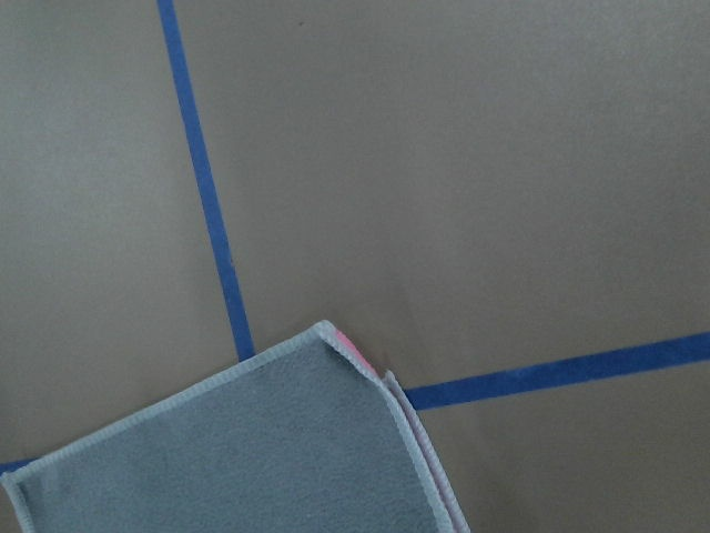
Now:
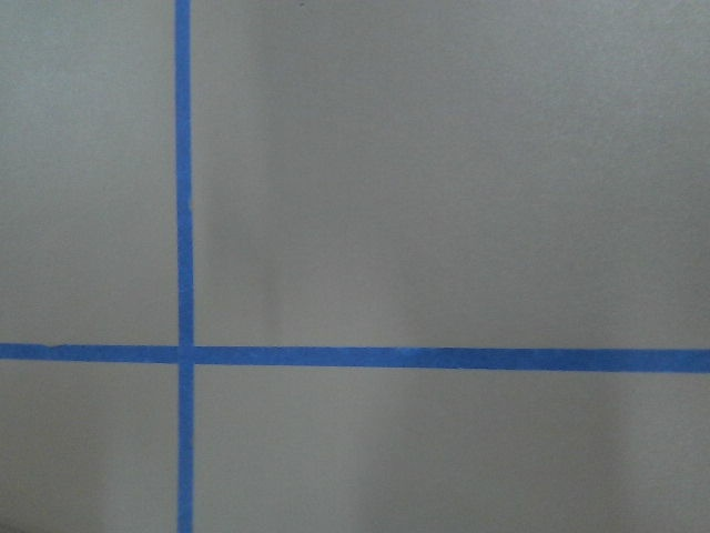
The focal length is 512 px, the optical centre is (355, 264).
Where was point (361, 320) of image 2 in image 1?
[449, 348]
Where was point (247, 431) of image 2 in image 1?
[348, 501]
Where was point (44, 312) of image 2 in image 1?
[103, 412]
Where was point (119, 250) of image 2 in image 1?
[166, 329]
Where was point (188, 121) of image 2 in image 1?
[209, 175]
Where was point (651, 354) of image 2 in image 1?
out of view
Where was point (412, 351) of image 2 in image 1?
[518, 371]
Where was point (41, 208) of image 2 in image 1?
[78, 302]
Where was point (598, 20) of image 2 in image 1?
out of view
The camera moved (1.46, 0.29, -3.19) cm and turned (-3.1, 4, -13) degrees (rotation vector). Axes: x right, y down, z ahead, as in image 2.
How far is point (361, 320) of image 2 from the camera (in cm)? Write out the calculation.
Match in image 1: (449, 348)
Lens distortion: small
Without the rotation = (449, 348) rotated by (3.1, -4, 13) degrees = (394, 334)
Disparity in x = 394 - 361 = 33 px
Pixels from centre = 394 - 355 = 39 px
Depth = (focal length × move right - pixels from centre × move ahead) / disparity = (512 × 1.46 - 39 × (-3.19)) / 33 = (747.52 - (-124.41)) / 33 = 871.93 / 33 = 26.4 cm
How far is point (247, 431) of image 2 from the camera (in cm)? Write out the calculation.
Match in image 1: (348, 501)
Lens distortion: small
Without the rotation = (348, 501) rotated by (3.1, -4, 13) degrees = (264, 458)
Disparity in y = 458 - 431 = 27 px
Pixels from centre = 458 - 264 = 194 px
Depth = (focal length × move down - pixels from centre × move ahead) / disparity = (512 × 0.29 - 194 × (-3.19)) / 27 = (148.48 - (-618.86)) / 27 = 767.34 / 27 = 28.4 cm
